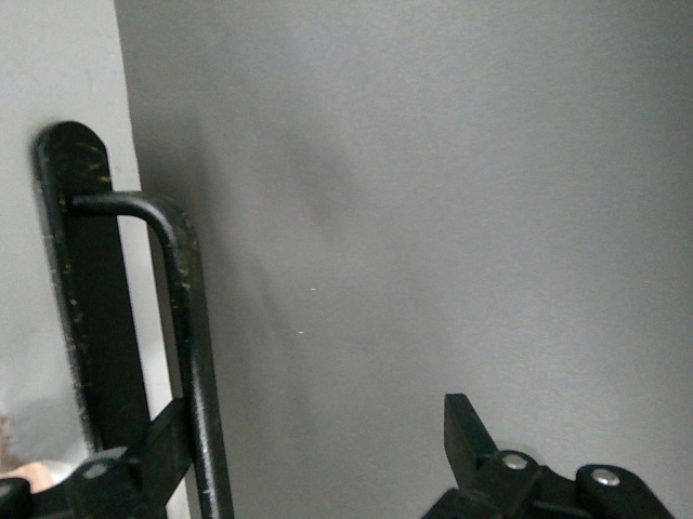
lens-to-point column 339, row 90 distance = 256 mm
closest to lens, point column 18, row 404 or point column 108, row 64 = point column 18, row 404
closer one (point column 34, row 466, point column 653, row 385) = point column 34, row 466
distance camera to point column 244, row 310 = 290 mm
